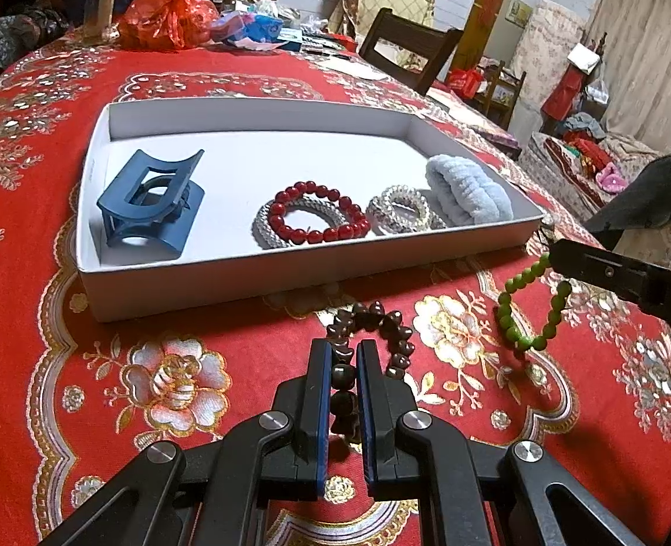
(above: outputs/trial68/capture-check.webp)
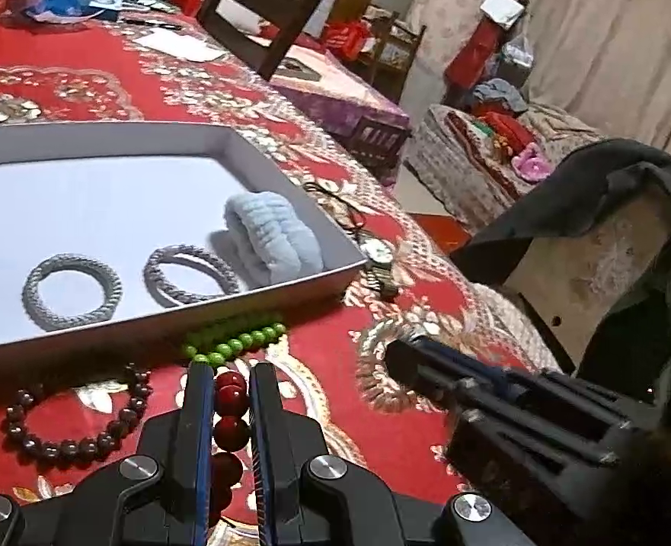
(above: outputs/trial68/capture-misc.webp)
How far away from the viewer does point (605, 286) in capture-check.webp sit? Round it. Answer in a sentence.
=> It's about 0.14 m away.
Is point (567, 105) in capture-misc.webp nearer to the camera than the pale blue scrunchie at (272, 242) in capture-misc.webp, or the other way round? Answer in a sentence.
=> It looks like the pale blue scrunchie at (272, 242) in capture-misc.webp is nearer.
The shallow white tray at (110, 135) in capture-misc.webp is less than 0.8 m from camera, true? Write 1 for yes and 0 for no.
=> 1
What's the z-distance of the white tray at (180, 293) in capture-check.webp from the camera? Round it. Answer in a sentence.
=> I'd estimate 0.15 m.
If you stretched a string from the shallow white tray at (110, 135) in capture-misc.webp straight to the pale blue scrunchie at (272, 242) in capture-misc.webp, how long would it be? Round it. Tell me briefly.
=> Just about 0.18 m.
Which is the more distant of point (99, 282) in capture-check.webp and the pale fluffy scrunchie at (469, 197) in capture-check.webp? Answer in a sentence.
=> The pale fluffy scrunchie at (469, 197) in capture-check.webp is more distant.
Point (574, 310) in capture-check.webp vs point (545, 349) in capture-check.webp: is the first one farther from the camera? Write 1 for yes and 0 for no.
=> 1
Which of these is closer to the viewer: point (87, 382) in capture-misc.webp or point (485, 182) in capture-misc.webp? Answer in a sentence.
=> Point (87, 382) in capture-misc.webp is in front.
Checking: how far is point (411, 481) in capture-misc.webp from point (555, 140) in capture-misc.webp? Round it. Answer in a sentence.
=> It's about 3.19 m.
